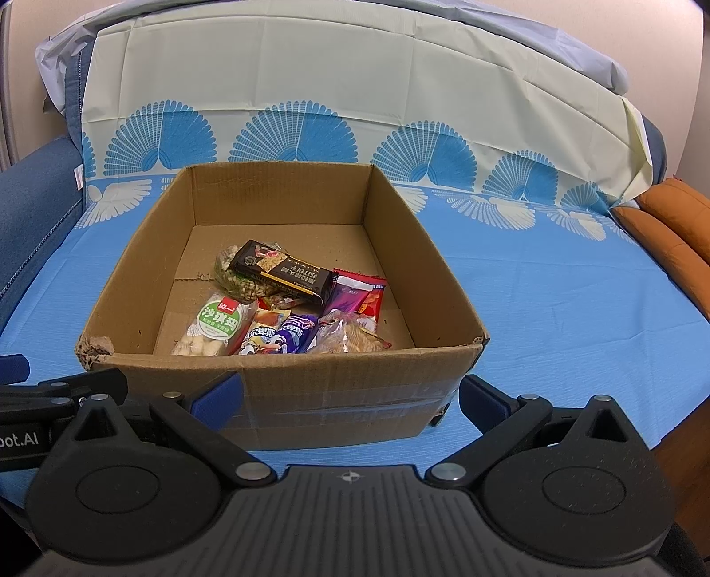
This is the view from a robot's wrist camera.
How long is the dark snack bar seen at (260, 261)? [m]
0.111 meters.
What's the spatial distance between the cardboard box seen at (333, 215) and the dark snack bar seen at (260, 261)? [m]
0.188 meters.
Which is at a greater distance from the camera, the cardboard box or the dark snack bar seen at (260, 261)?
The cardboard box.
